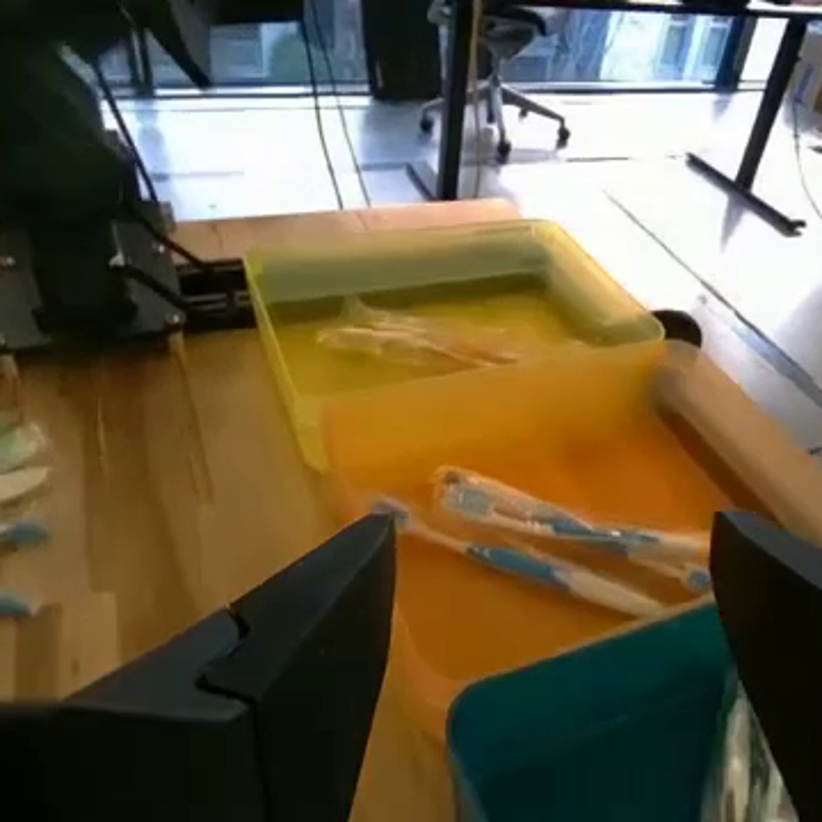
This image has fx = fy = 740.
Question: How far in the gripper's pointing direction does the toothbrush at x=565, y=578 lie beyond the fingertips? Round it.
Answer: 10in

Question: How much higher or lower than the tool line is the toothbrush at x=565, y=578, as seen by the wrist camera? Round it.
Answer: 7in down

